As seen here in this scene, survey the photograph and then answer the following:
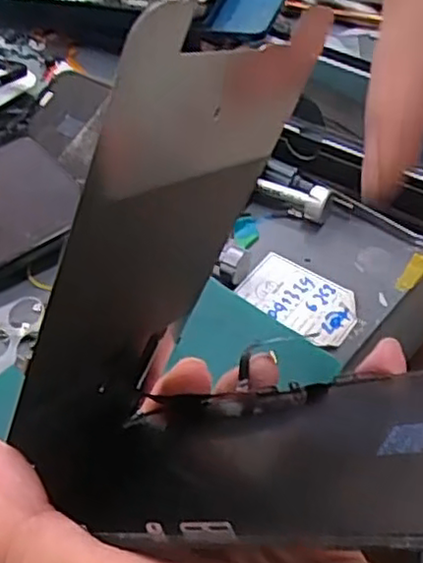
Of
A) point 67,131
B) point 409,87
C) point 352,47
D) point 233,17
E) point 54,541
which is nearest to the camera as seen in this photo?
point 54,541

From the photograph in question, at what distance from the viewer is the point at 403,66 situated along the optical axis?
16.6 cm

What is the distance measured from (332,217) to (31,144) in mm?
170

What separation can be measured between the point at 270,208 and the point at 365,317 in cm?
8.8

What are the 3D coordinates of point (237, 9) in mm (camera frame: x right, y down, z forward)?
(18, -181, 471)

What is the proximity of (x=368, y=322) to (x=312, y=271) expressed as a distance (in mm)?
42

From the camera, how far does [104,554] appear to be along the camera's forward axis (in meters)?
0.14

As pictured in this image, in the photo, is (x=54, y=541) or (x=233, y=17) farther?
(x=233, y=17)

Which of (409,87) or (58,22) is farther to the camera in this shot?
(58,22)

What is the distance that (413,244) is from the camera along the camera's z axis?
1.174 ft

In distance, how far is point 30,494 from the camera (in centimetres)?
14.8

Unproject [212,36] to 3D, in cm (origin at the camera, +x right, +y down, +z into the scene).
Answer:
(0.2, -15.8, 45.7)

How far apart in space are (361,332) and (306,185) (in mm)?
99

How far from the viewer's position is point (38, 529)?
14.3 centimetres

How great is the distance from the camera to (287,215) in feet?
1.23

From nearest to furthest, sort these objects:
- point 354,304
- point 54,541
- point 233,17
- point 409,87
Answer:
point 54,541 → point 409,87 → point 354,304 → point 233,17

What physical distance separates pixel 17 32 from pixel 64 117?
125 mm

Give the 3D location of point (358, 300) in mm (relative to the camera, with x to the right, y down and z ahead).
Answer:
(73, 10, 332)

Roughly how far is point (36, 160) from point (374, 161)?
0.25 m

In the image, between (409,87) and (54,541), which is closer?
(54,541)

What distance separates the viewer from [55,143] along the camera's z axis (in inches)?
15.97

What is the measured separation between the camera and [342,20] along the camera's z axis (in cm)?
51.2

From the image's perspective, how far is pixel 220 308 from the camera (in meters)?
0.30
